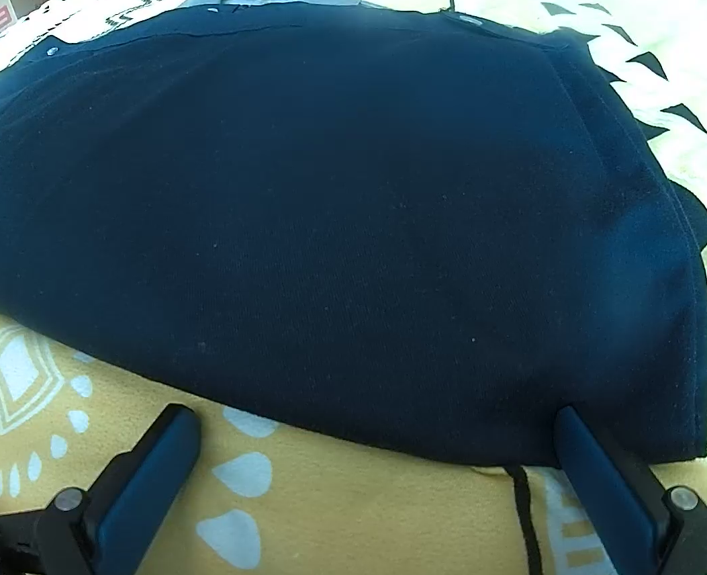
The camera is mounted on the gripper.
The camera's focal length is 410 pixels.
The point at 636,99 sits 18.9 cm from the camera.
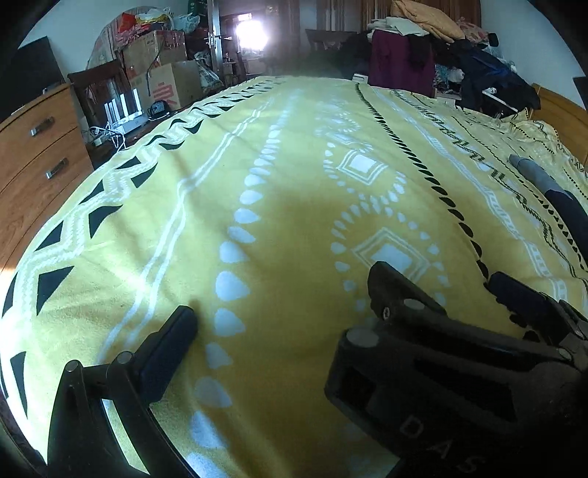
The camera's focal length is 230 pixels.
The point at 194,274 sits 11.7 cm from the camera.
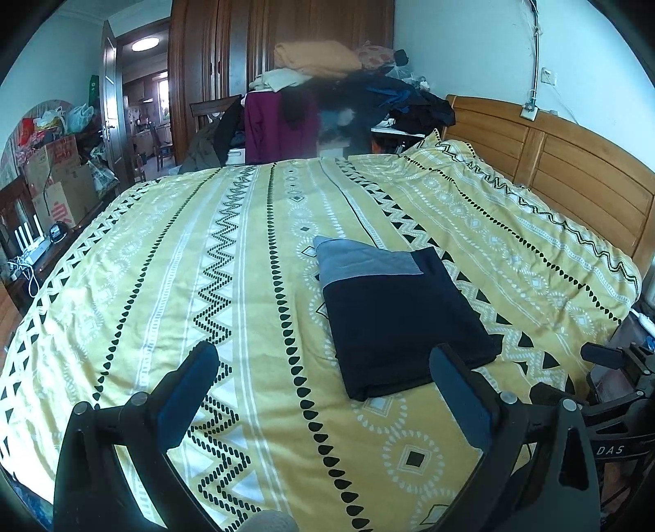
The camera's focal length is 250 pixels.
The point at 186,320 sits 38.1 cm from the camera.
